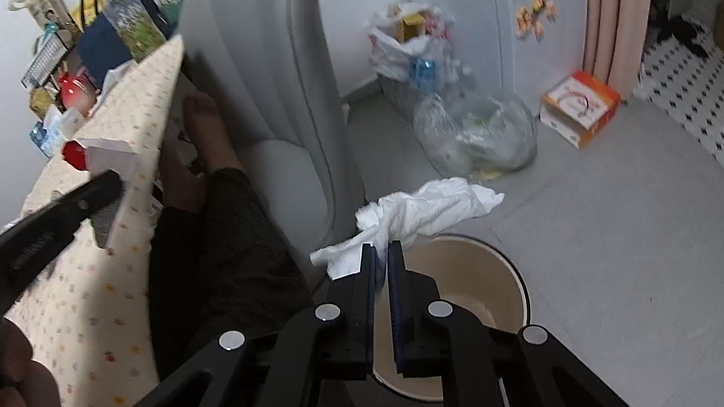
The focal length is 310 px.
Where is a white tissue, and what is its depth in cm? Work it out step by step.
Location: (438, 206)
Edge pixels: (390, 194), (413, 241)
Apparent span = √((413 − 390)² + (241 − 194)²) = 52 px
Physical span ≈ 2.5 cm
Distance = focal length × physical span / apparent span = 310 × 2.5 / 52 = 14.9 cm
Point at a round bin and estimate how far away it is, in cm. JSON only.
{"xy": [474, 277], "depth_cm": 48.7}
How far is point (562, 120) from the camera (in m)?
0.93
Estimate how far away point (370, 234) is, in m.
0.13
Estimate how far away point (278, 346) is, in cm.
6.3
